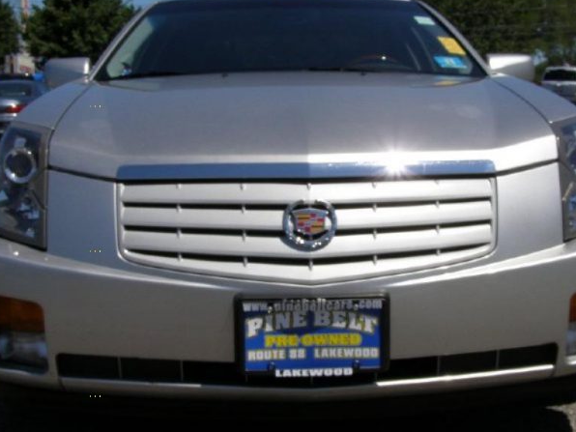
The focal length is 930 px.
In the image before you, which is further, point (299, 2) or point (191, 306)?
point (299, 2)

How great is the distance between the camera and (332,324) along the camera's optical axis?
2404 millimetres

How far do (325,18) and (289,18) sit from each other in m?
0.16

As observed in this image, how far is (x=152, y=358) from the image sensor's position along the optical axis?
8.02ft

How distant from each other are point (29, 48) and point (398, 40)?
30.8m

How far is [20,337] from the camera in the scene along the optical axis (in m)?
2.54

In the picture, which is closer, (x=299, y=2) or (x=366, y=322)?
(x=366, y=322)

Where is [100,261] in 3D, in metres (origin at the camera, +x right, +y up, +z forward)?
(-0.50, -0.12, 2.46)

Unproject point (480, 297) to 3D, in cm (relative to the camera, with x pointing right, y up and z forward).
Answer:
(51, -21, 244)

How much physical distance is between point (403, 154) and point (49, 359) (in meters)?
1.10

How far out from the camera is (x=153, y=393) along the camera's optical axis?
2.48m

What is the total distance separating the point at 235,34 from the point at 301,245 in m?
1.77

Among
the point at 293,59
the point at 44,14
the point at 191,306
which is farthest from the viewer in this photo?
the point at 44,14

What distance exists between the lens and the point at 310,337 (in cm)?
241

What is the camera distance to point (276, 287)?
7.81ft

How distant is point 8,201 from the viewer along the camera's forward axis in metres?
2.65

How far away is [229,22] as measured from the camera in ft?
13.3

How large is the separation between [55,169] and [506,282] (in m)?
1.28

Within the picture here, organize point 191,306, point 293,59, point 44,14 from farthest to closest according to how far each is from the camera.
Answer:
point 44,14, point 293,59, point 191,306

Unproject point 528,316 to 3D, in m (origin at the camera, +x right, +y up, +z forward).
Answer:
(0.64, -0.27, 2.48)

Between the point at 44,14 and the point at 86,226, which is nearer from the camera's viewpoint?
the point at 86,226

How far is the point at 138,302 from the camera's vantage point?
241 cm

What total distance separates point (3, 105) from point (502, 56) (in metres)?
14.8
